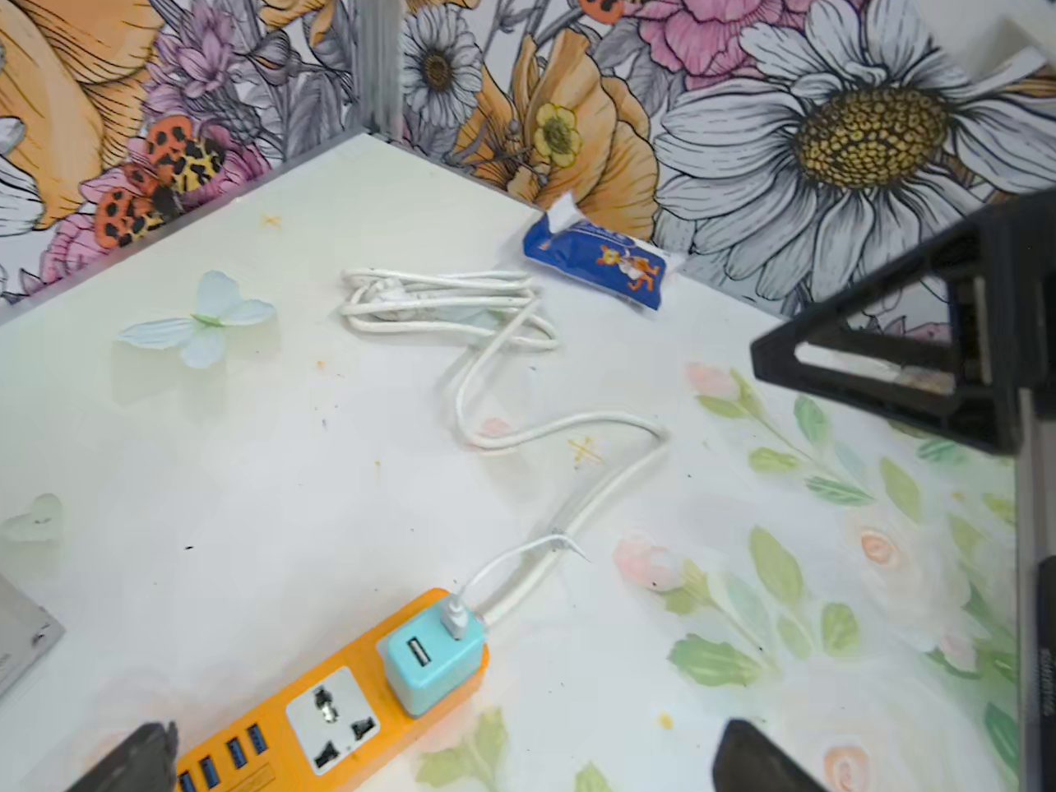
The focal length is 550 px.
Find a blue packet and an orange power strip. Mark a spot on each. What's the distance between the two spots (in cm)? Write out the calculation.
Blue packet: pixel (567, 242), depth ~ 52.5 cm
Orange power strip: pixel (271, 773), depth ~ 24.4 cm
Gap across the image ~ 36.8 cm
Depth gap = 52.5 - 24.4 = 28.1 cm
Distance = sqrt(gap across the image**2 + depth gap**2) = sqrt(36.8**2 + 28.1**2) = 46.3 cm
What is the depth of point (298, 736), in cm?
25.3
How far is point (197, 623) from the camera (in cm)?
31.1
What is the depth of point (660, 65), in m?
0.536
